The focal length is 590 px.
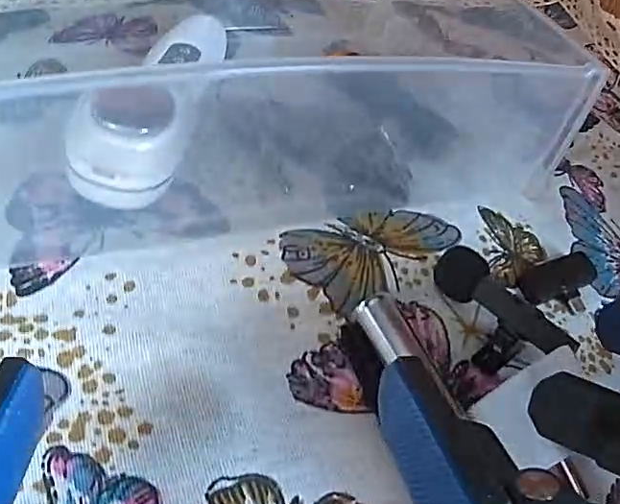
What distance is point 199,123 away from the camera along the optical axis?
0.530ft

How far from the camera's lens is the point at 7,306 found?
0.541 feet

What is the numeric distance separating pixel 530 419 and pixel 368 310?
0.062 m

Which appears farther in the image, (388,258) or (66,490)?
(388,258)

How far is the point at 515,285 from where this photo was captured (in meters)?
0.229

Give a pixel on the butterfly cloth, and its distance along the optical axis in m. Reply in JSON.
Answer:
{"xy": [176, 364], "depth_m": 0.170}

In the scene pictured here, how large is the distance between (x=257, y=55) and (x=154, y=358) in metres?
0.193

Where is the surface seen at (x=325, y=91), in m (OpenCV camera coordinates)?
(0.005, -0.047, 0.170)

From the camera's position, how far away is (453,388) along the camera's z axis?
0.190 metres

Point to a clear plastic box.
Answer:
(502, 133)

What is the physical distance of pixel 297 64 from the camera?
0.159 meters

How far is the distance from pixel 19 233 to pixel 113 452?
0.242 feet

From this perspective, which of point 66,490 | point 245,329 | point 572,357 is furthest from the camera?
point 245,329

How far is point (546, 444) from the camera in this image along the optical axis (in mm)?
148

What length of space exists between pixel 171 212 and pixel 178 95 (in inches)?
1.93

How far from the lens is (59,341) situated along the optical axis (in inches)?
6.38

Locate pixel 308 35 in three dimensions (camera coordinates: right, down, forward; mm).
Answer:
(2, -126, 330)

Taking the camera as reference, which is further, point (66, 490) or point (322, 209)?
point (322, 209)

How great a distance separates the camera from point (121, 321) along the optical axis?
0.173 meters
